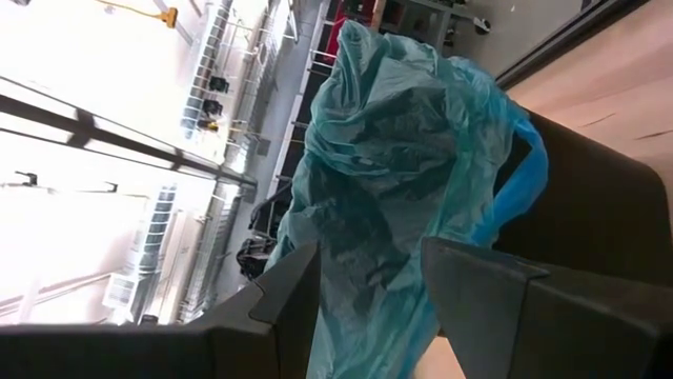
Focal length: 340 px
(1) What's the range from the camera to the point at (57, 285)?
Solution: 3.23 metres, roughly.
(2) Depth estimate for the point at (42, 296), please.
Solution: That's 3.11 metres.
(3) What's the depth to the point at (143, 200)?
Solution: It's 4.12 metres away.
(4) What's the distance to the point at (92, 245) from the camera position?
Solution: It's about 3.52 metres away.
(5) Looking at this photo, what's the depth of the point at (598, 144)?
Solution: Depth: 0.22 metres.
